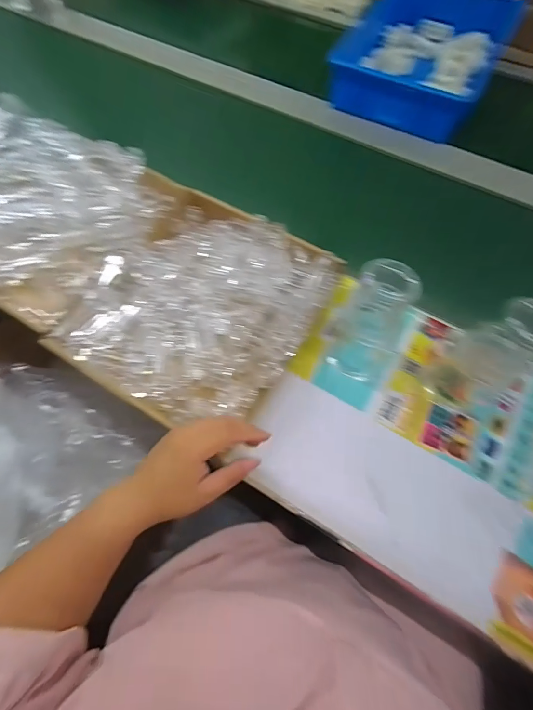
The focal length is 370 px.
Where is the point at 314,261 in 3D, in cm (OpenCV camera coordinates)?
(6.5, -12.7, 50.4)

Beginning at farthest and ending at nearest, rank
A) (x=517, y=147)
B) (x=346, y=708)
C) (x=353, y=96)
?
(x=517, y=147), (x=353, y=96), (x=346, y=708)

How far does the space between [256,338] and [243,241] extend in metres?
0.143

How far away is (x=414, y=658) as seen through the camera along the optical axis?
465 mm

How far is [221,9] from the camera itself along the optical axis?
1183mm

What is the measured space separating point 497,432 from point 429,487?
0.119 metres

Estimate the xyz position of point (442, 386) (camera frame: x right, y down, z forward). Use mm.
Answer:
(232, 42, 491)

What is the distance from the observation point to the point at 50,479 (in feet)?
2.066

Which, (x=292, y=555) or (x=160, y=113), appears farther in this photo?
(x=160, y=113)

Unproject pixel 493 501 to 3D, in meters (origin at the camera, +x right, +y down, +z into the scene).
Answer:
(0.260, 0.168, 0.426)

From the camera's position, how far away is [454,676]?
1.524 feet

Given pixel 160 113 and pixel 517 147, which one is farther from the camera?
pixel 517 147

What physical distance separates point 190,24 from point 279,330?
4.464 feet

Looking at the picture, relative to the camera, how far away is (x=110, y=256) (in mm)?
520

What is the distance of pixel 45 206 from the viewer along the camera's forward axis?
52.3cm

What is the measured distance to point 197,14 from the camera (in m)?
1.225

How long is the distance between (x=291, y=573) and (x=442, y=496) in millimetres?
205

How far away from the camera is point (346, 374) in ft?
1.652

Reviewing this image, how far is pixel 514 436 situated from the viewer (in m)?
0.467

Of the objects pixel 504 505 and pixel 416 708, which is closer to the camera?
pixel 416 708

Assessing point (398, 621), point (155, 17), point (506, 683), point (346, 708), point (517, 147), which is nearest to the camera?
point (346, 708)

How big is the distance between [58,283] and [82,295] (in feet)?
0.377

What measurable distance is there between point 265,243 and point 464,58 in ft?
2.179
